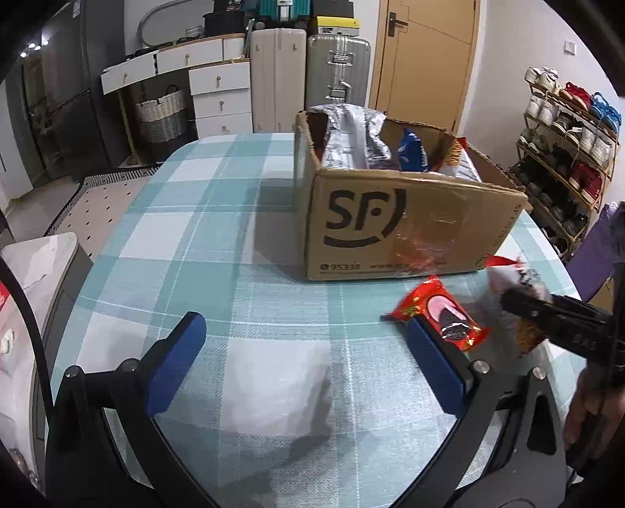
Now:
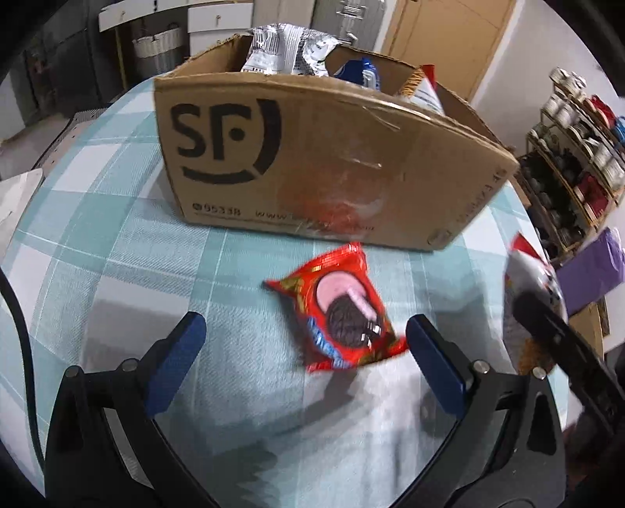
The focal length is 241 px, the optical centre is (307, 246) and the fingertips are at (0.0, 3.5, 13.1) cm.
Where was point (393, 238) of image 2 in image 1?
[455, 267]
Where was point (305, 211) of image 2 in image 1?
[404, 259]
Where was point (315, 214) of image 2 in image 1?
[410, 260]
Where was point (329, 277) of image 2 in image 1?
[432, 300]
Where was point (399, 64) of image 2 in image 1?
[428, 128]
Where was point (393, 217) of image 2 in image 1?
[457, 253]
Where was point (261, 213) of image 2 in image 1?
[375, 265]
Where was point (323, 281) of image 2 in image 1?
[429, 303]
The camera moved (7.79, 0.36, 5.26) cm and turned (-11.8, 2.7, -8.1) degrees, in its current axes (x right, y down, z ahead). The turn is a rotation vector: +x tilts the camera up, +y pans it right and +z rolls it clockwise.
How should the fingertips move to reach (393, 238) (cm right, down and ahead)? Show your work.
Same point in image 1: (455, 267)
Lens distortion: too large to triangulate
Estimated depth ≈ 17.4 cm
Right of the camera ≈ 6.5 cm
Down from the camera ≈ -0.6 cm
From the fingertips = (right, down, depth) - fingertips = (6.5, -0.6, 17.4) - (0.0, 3.5, 13.1) = (6.5, -4.1, 4.3) cm
If I closed now, would that point be between the fingertips? no
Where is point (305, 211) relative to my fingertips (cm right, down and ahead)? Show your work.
Same point in image 1: (404, 259)
Lens distortion: too large to triangulate
Estimated depth ≈ 15.4 cm
Right of the camera = (x - centre x) · depth / focal length = (305 - 307) · 15.4 / 241 = -0.1 cm
Down from the camera = (y - centre y) · depth / focal length = (211 - 246) · 15.4 / 241 = -2.2 cm
From the fingertips = (right, down, depth) - fingertips = (-0.1, -2.2, 15.4) - (0.0, 3.5, 13.1) = (-0.1, -5.7, 2.3) cm
If I closed now, would that point be between the fingertips? no
